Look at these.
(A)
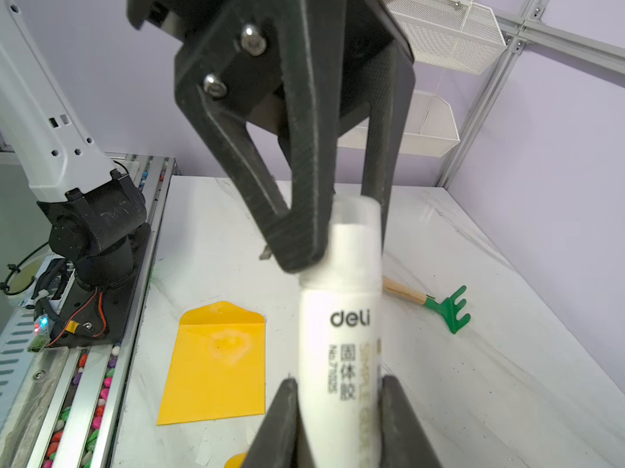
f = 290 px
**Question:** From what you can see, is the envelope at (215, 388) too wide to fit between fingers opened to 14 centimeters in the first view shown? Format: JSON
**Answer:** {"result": false}

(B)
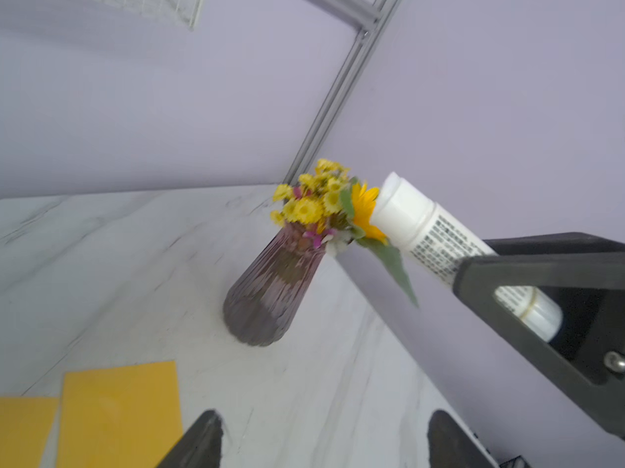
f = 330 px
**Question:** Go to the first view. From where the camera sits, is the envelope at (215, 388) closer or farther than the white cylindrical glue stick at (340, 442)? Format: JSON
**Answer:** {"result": "farther"}

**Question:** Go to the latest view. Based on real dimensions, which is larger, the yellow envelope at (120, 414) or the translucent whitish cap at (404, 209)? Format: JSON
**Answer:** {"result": "yellow envelope"}

